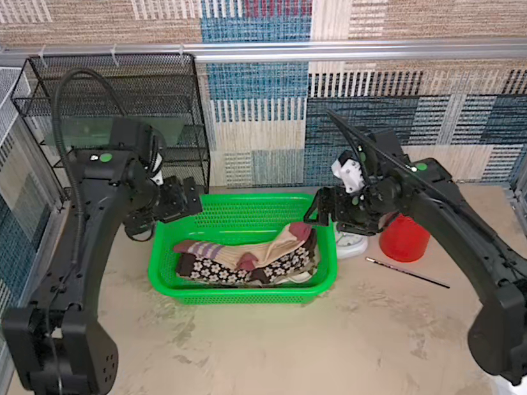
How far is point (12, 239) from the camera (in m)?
1.068
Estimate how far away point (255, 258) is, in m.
1.013
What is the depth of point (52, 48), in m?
0.944
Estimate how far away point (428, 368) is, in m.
0.931
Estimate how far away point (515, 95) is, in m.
1.072
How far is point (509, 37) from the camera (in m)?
0.959
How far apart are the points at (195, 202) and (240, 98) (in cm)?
36.9
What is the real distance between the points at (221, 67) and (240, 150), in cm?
22.7
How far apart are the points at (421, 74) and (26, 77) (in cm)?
79.7
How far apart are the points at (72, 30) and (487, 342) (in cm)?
89.4
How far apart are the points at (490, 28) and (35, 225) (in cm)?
108.9
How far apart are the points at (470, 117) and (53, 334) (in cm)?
98.2
